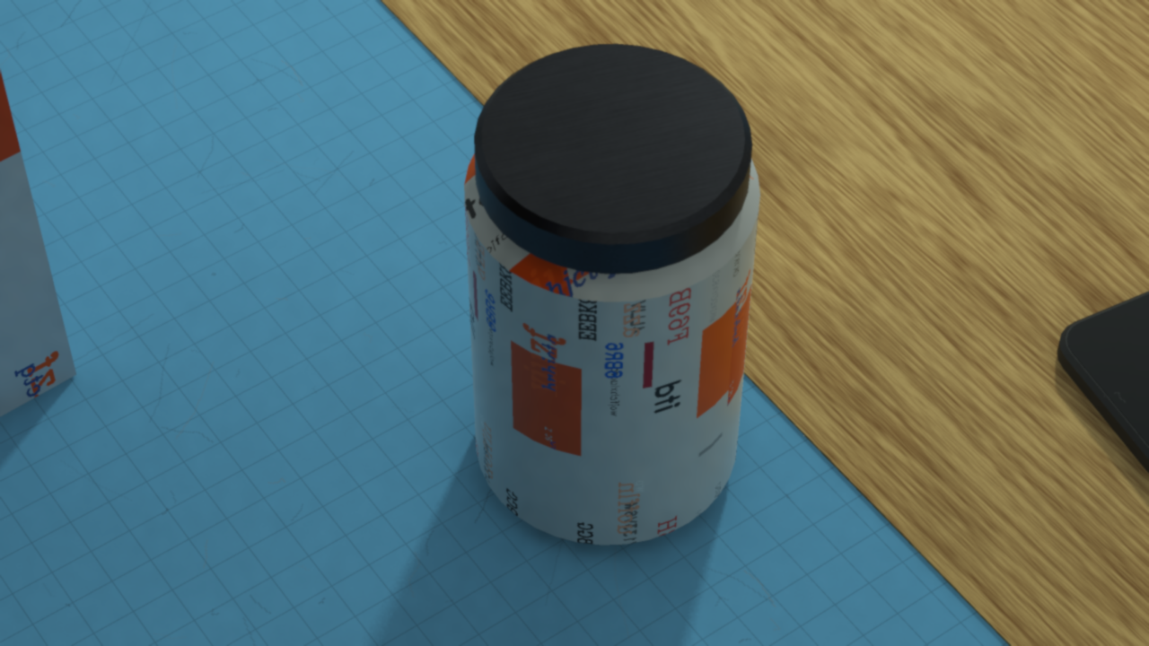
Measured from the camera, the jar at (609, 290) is 59 centimetres away.
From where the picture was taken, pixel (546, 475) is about 66 centimetres away.
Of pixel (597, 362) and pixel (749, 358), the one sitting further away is pixel (749, 358).
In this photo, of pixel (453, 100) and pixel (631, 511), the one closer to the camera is pixel (631, 511).
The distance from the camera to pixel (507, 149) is 60 centimetres.
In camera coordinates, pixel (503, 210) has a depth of 59 centimetres.
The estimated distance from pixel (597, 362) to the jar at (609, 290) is 3 centimetres.
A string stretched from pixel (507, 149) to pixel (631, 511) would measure 12 centimetres.
